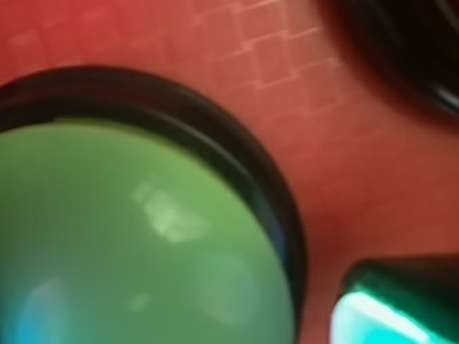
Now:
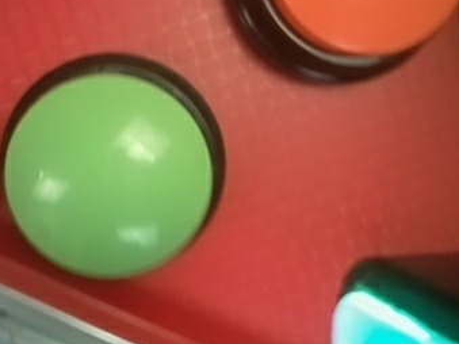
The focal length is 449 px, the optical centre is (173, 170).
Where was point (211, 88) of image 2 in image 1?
[283, 132]
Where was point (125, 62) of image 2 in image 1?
[116, 90]
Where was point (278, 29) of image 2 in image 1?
[442, 25]
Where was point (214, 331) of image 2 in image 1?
out of view
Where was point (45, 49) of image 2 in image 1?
out of view
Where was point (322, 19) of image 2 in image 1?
out of view
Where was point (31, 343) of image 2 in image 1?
out of view
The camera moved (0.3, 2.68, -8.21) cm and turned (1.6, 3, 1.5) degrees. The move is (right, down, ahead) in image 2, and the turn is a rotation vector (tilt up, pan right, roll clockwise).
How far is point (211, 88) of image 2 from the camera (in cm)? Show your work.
In image 1: (283, 132)
Lens distortion: small
With the camera's turn undone = (283, 132) rotated by (-1.6, -3, -1.5) degrees = (257, 142)
Disparity in y = 142 - 88 = 54 px
Pixels from centre = 142 - 170 = -28 px
Depth = (focal length * move down - pixels from centre * move ahead) / disparity = (449 * 2.68 - (-28) * (-8.21)) / 54 = (1203.32 - 229.88) / 54 = 973.44 / 54 = 18.0 cm
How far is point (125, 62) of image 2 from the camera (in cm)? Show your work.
In image 1: (116, 90)
Lens distortion: small
With the camera's turn undone = (116, 90) rotated by (-1.6, -3, -1.5) degrees = (90, 104)
Disparity in y = 104 - 62 = 42 px
Pixels from centre = 104 - 170 = -66 px
Depth = (focal length * move down - pixels from centre * move ahead) / disparity = (449 * 2.68 - (-66) * (-8.21)) / 42 = (1203.32 - 541.86) / 42 = 661.46 / 42 = 15.7 cm
